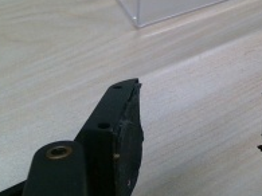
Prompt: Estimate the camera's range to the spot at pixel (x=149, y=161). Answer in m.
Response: 0.135 m

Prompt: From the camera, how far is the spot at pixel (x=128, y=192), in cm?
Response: 8.5 cm

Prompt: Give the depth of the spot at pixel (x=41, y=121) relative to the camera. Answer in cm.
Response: 14.7 cm

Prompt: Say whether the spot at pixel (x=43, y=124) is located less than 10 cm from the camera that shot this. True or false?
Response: false

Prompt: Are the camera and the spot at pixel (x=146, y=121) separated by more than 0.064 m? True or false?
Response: true

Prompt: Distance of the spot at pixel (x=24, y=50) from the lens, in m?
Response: 0.170 m

